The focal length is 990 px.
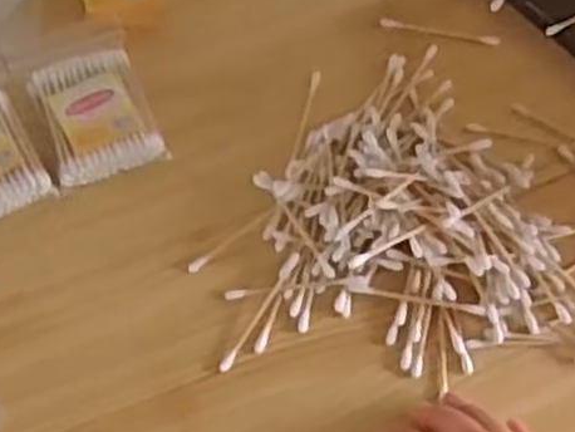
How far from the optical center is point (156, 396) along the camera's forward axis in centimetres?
48.9

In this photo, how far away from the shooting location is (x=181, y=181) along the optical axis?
1.766 ft

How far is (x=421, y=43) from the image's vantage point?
57.6 cm

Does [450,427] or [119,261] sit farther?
[119,261]

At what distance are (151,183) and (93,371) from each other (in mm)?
105

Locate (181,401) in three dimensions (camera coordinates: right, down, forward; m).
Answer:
(-0.052, 0.091, 0.487)

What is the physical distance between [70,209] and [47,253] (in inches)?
1.05

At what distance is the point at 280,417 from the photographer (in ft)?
1.579

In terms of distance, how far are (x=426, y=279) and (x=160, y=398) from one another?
0.146 meters

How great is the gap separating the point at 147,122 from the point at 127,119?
0.011 metres

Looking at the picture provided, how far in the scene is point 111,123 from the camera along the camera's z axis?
0.535m

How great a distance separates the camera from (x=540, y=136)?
0.551 m

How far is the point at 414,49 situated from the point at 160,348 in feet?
0.743

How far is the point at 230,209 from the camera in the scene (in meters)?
0.533

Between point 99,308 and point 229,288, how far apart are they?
67 mm

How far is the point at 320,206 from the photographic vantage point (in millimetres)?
513

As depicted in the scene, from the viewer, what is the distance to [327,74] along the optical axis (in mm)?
567

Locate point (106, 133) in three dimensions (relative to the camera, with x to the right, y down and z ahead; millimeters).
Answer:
(-97, -44, 533)

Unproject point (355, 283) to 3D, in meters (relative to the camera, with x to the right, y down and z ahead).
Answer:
(0.035, 0.034, 0.505)
